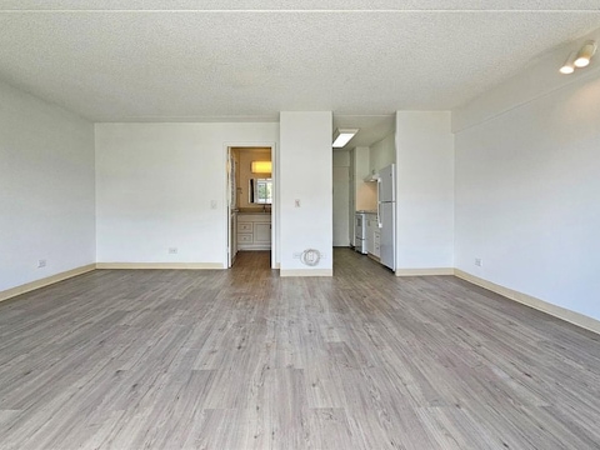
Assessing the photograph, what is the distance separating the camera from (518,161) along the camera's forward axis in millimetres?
3827

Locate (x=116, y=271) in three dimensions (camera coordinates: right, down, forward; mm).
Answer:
(-3083, 791, 5478)

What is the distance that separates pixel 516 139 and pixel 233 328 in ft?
12.2

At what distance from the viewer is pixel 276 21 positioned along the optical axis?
259 centimetres

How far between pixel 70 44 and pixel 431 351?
3942mm

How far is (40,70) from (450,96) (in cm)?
489

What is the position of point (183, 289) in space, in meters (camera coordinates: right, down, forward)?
(-1.54, 0.85, 4.30)

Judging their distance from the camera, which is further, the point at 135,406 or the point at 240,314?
the point at 240,314

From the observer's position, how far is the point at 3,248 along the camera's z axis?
148 inches

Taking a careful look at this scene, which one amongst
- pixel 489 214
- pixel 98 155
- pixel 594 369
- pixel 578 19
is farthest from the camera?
pixel 98 155

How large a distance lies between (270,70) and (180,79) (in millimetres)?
1068

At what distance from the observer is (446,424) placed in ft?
5.18

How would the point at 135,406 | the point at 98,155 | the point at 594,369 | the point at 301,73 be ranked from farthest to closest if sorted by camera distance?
the point at 98,155, the point at 301,73, the point at 594,369, the point at 135,406

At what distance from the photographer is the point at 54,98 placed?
14.3ft

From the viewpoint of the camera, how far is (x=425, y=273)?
17.2ft

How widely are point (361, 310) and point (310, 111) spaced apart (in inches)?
123

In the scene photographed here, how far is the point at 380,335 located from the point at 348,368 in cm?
67

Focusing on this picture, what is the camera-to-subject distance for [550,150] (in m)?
3.36

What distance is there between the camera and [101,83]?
3.84 metres

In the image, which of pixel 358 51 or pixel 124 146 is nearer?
pixel 358 51

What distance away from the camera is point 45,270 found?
14.6 ft

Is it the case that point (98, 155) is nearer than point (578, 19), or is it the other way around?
point (578, 19)

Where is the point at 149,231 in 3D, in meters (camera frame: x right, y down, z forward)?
(-2.65, 0.12, 5.74)
